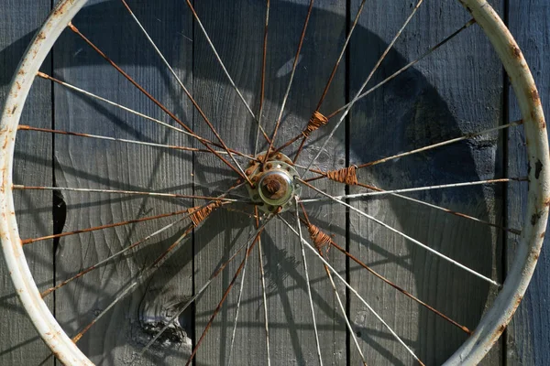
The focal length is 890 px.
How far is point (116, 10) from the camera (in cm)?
94.1
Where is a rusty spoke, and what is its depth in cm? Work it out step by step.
Location: (125, 193)
Opposite edges: (13, 186), (247, 200)
Size in pixels = √((247 − 13)² + (200 − 186)²) = 234 px
Actual size ≈ 23.5 cm
Depth = focal length × actual size ÷ size in pixels = 890 × 23.5 ÷ 234 = 89.4 cm
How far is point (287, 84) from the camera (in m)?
0.939
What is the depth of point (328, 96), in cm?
93.8
